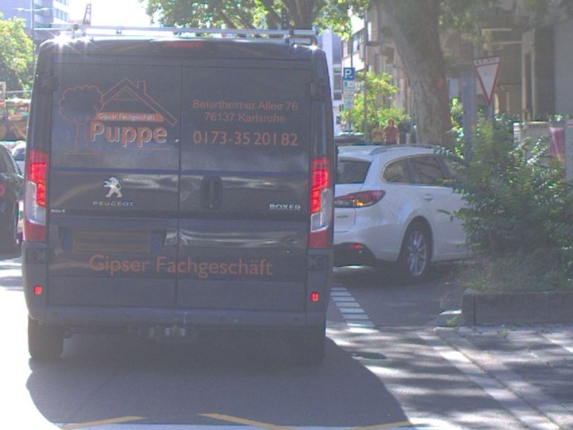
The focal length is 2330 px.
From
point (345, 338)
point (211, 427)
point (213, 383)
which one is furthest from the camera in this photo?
point (345, 338)

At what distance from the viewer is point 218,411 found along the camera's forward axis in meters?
13.1

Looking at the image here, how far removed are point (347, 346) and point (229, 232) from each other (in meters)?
3.07

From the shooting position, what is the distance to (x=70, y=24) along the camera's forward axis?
14939 millimetres

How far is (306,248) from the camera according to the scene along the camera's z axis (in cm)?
1466

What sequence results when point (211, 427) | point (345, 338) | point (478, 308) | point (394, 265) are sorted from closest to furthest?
point (211, 427)
point (345, 338)
point (478, 308)
point (394, 265)

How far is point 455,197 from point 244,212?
10632 mm

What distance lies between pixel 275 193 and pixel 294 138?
1.20ft

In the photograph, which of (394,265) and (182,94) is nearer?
(182,94)

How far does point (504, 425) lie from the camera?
12.5 metres

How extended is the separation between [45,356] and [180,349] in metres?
1.18

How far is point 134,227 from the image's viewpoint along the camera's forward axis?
14.6 m

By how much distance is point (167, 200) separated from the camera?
14661 mm

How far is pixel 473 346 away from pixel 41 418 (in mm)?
5744

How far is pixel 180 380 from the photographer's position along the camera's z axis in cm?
1468

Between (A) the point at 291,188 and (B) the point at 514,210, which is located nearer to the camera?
(A) the point at 291,188

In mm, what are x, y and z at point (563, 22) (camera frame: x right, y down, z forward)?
(4638, -3198, 38960)

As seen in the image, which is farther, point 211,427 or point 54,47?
point 54,47

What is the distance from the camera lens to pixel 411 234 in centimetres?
2410

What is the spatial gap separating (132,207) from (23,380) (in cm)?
127

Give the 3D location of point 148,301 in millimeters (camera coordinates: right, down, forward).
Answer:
(-874, 545, 14700)

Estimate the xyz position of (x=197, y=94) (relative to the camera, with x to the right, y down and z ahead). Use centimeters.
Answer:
(-56, -76, 1464)

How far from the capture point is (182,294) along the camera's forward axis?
48.2 feet
